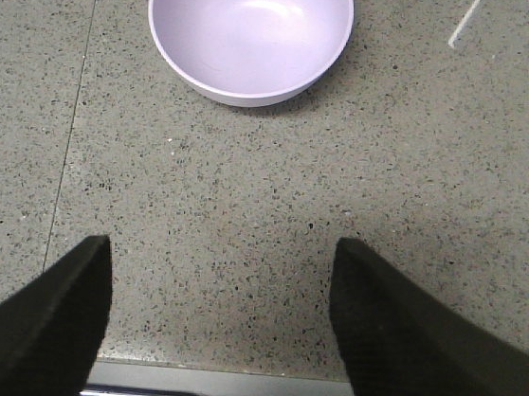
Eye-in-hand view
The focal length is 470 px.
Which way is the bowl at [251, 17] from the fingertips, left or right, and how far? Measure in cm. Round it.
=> The side offset from the fingertips to the bowl at [251, 17] works out to 2 cm to the right.
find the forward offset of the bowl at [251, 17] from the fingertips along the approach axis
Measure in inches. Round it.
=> Measured along the approach axis, the fingertips are short of the bowl at [251, 17] by 11 in.
